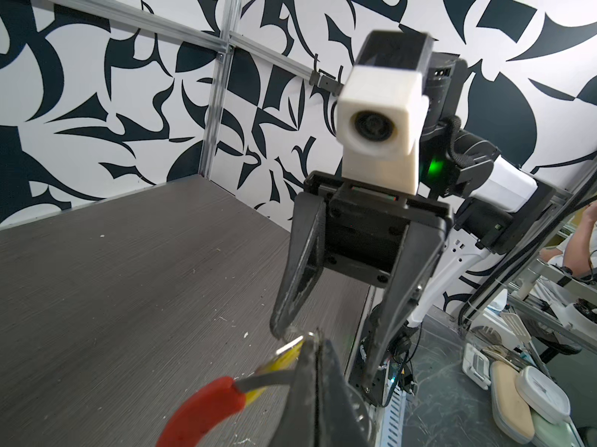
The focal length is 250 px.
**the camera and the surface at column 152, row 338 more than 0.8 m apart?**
No.

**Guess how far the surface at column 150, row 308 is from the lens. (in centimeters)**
50.4 cm.

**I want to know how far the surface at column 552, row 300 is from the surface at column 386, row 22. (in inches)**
50.6 in.

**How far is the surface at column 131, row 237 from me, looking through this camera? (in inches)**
24.4 in.

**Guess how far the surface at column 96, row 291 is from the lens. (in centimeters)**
49.7 cm.

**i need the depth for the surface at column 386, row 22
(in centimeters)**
60.2 cm.

